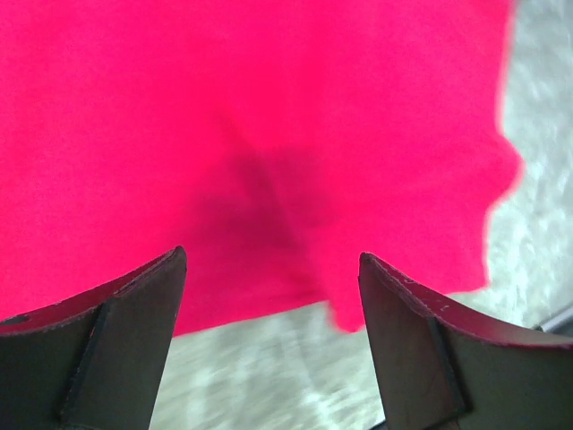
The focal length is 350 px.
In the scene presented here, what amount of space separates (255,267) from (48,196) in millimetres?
125

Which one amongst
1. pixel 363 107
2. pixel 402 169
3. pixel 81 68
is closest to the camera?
pixel 81 68

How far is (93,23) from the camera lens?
0.594 ft

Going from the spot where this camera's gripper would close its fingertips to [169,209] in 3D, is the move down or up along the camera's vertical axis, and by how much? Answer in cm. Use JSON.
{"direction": "up", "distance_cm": 2.2}

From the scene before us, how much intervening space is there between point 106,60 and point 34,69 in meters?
0.034

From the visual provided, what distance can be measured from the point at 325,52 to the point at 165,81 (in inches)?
4.22

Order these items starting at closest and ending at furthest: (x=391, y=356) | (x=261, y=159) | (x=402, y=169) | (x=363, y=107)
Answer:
(x=391, y=356), (x=261, y=159), (x=363, y=107), (x=402, y=169)

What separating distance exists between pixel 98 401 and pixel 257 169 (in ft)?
0.538

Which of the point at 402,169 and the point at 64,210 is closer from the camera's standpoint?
the point at 64,210

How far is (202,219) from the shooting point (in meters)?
0.216

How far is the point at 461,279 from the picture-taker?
12.46 inches

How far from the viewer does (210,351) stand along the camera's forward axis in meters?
0.231

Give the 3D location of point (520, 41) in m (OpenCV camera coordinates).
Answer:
(0.212, -0.158, 0.312)

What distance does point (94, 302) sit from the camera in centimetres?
8.9

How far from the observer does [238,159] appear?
8.66 inches

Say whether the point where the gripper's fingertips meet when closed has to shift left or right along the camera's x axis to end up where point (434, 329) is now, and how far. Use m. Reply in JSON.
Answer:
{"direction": "right", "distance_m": 0.038}

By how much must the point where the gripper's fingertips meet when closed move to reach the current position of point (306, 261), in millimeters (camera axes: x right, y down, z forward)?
(21, 14, 101)

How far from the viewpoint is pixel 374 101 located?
25.4 cm

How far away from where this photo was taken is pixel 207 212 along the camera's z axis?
0.711 ft

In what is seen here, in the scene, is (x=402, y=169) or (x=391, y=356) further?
(x=402, y=169)

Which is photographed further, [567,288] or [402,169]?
[567,288]

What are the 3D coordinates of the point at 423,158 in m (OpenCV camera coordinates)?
(0.111, -0.047, 0.280)

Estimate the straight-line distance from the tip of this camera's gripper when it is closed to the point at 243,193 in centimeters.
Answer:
8.4

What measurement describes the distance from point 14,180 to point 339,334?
0.231 meters

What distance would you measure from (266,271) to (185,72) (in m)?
0.134

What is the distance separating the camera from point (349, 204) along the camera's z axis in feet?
0.847

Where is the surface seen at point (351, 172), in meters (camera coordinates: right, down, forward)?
(0.048, -0.033, 0.254)
